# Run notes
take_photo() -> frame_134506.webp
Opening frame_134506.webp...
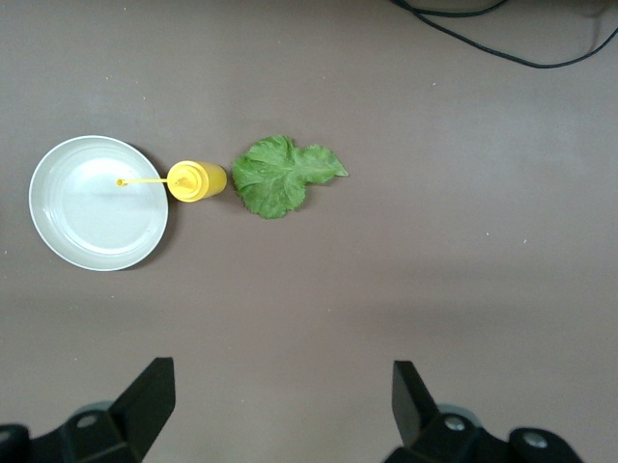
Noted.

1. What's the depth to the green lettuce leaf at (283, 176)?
21.9 inches
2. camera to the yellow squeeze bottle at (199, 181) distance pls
16.6 inches
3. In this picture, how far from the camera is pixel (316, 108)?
22.0 inches
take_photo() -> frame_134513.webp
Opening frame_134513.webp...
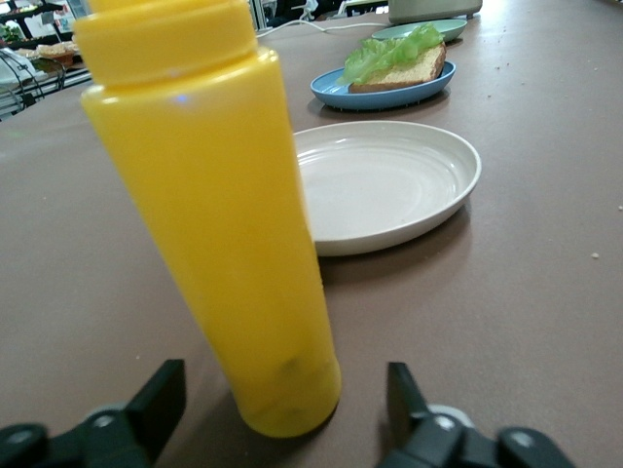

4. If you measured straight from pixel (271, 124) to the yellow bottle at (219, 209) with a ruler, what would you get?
0.9 inches
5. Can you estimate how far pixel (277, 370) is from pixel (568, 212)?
8.6 inches
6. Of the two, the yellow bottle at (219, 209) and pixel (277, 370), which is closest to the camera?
the yellow bottle at (219, 209)
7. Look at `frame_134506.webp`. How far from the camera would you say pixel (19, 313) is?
23.1 inches
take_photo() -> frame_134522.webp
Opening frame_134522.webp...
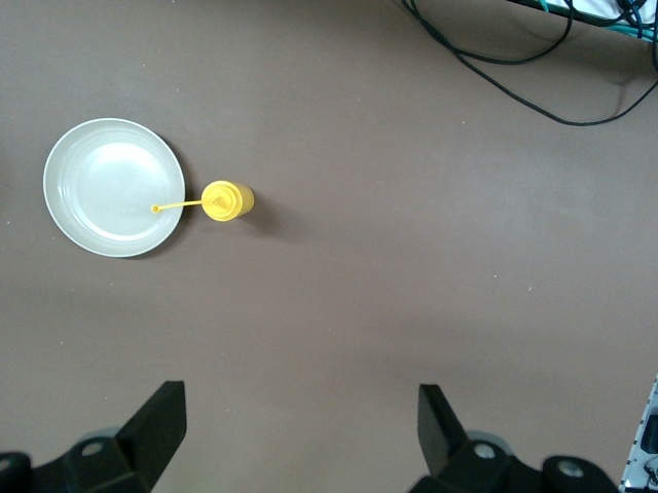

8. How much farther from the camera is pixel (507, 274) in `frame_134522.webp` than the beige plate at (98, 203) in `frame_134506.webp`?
3.4 inches
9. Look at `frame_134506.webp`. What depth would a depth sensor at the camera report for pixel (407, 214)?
23.2 inches
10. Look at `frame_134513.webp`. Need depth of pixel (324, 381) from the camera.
5.5 inches
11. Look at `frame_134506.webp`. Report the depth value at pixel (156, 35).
21.0 inches
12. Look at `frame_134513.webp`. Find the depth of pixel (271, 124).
3.5 inches
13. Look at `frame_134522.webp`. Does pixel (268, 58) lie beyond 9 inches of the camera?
yes
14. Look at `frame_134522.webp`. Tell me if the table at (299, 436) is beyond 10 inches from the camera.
yes
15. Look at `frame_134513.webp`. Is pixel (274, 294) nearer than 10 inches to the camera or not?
yes
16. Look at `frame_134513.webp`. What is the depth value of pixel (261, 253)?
4.0 inches
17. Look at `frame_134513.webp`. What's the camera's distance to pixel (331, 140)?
14.3 inches
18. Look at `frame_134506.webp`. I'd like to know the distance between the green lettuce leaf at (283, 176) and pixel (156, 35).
10.7 inches
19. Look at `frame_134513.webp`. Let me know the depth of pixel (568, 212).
9.5 inches
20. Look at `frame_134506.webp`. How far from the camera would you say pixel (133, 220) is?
22.2 inches
